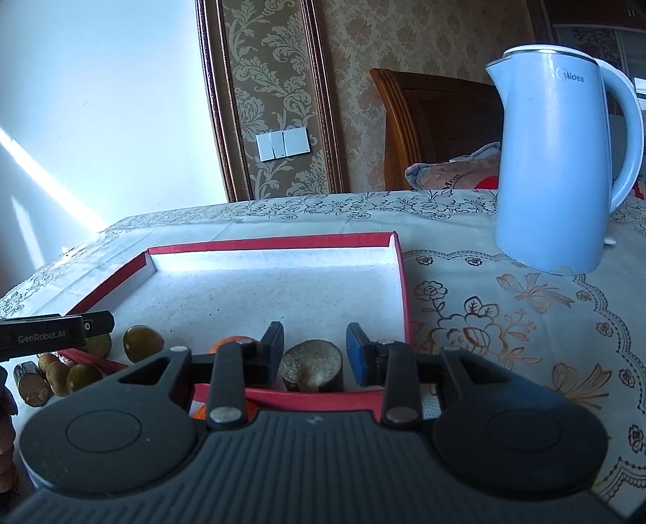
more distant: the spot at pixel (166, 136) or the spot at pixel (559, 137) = The spot at pixel (166, 136).
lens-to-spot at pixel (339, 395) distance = 13 cm.
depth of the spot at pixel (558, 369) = 14 cm.
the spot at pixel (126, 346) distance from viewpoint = 20 cm.
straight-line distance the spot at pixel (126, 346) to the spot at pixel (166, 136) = 83 cm.
